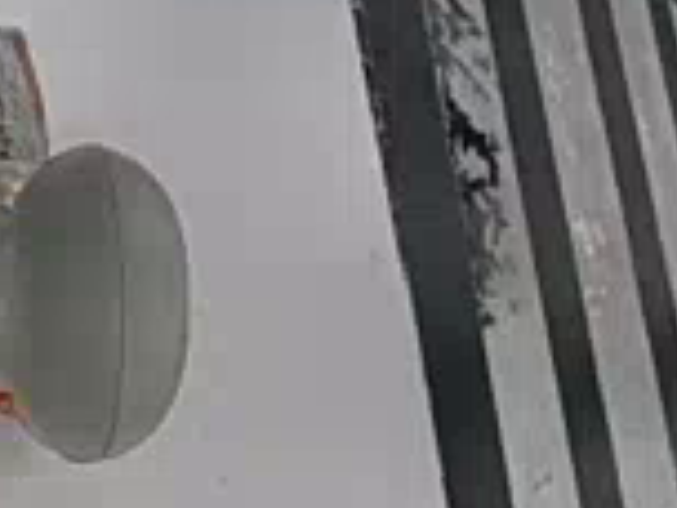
Camera distance of the spot at pixel (572, 385)? [m] Roughly is fine. Digits only.

3.0

How far does the spot at pixel (465, 118) lie from the point of view of this shot? [m] Roughly is fine. Digits only.

2.8

Does the spot at pixel (465, 42) lie beyond 4.5 m of the camera?

No.

What distance is the spot at pixel (371, 189) from the camera at? [m] Roughly is fine. Digits only.

0.7

how far between the spot at pixel (465, 42) and the spot at pixel (465, 118)
[m] Roughly is fine. Digits only.

0.3

